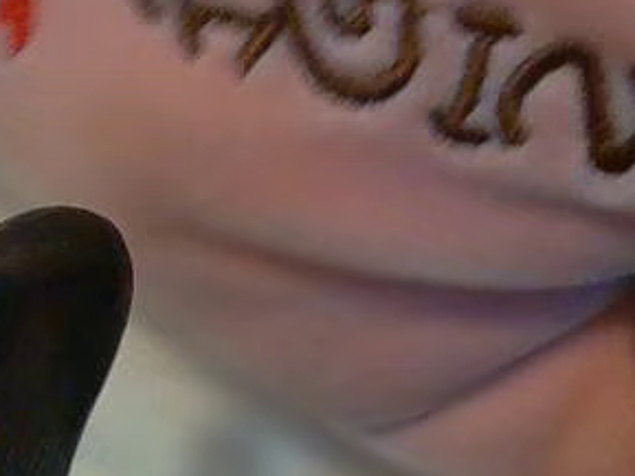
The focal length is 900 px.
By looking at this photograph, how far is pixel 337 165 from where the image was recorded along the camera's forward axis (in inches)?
3.63

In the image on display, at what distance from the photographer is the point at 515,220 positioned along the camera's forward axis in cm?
8.5

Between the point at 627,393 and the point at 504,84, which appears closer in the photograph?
the point at 504,84

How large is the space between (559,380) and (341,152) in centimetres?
3.8

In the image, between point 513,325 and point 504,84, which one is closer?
point 504,84

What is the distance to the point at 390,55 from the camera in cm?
8.3

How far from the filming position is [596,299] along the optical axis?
97mm

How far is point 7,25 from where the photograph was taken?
12.3 centimetres

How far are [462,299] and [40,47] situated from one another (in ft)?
0.21

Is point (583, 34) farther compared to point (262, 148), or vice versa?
point (262, 148)

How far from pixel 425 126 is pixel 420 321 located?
0.095 feet

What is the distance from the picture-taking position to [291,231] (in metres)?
0.10

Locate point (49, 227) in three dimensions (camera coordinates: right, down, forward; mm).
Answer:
(-27, -1, 93)

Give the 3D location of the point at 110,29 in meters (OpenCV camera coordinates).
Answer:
(-0.025, -0.025, 0.107)

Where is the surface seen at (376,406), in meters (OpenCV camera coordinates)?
(0.008, 0.023, 0.122)

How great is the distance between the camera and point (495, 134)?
0.08 m

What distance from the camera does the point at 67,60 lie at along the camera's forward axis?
4.53 inches

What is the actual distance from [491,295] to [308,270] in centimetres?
2.1

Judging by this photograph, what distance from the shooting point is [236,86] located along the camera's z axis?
0.315ft
